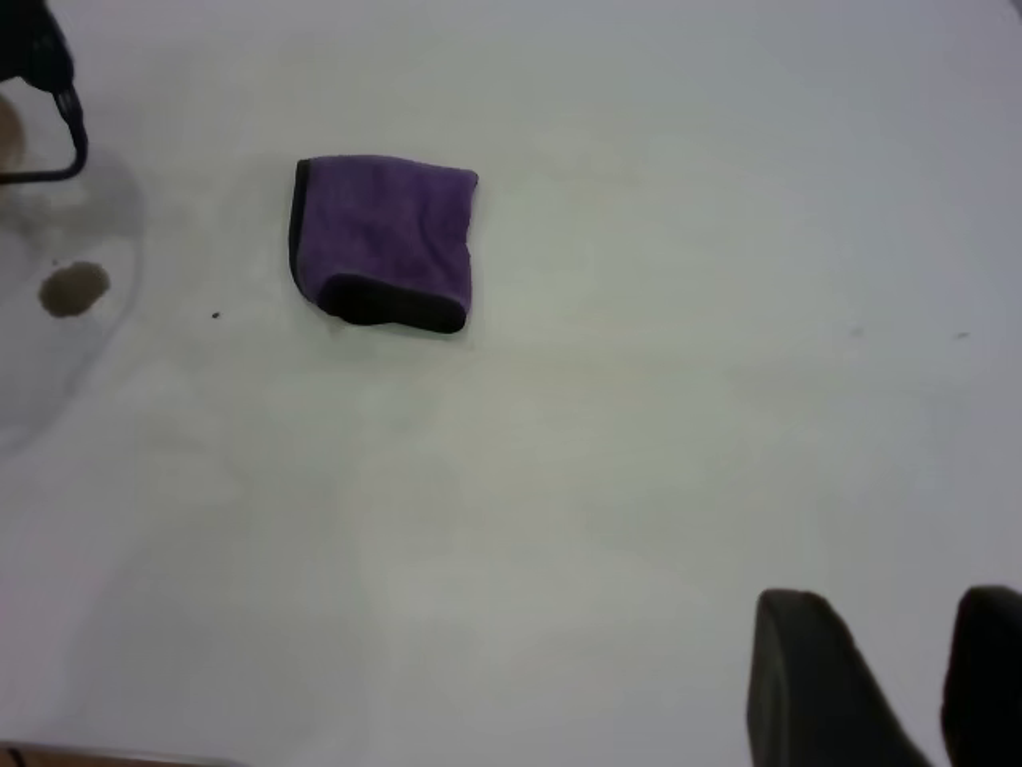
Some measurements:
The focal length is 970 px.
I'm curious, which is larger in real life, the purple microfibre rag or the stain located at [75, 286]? purple microfibre rag
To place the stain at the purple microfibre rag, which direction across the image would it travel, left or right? right
